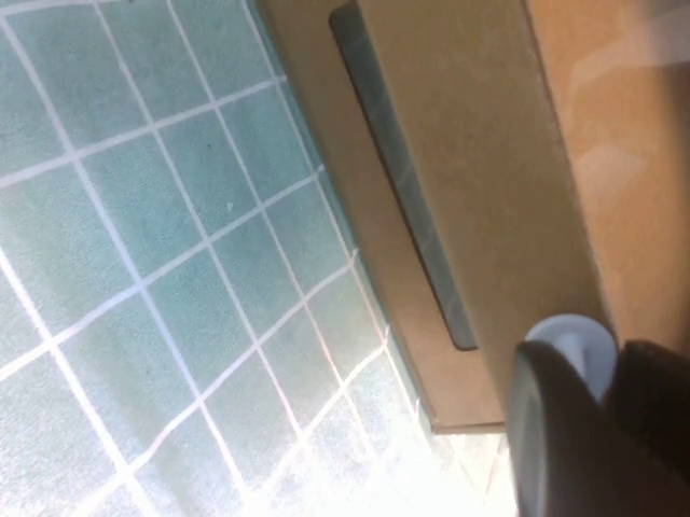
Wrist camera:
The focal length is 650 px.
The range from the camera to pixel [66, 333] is 20.5 centimeters.
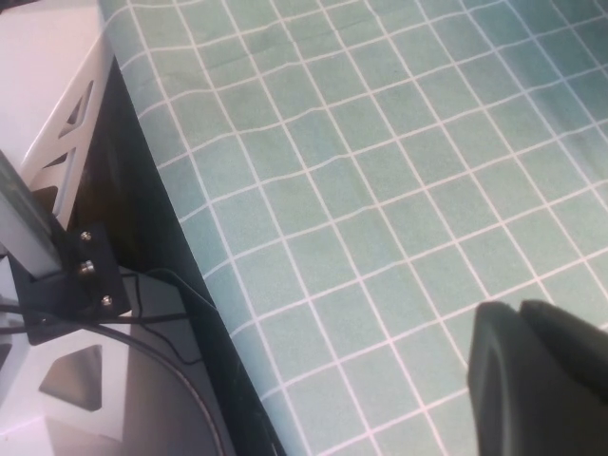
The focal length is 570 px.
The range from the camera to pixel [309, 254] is 34.8 centimeters.
